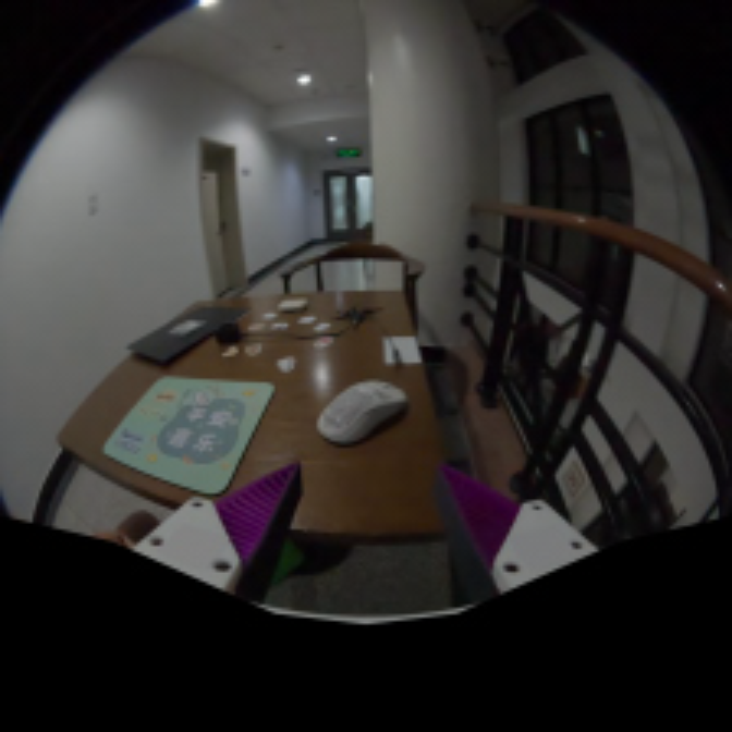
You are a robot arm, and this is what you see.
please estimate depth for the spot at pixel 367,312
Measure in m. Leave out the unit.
0.69

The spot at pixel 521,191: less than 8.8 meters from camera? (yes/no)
Yes.

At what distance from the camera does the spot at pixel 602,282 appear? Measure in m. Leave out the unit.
0.46

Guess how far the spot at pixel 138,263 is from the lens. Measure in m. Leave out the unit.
1.62

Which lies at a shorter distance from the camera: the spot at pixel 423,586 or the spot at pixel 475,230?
spot at pixel 423,586

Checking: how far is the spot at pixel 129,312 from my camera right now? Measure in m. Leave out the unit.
1.60

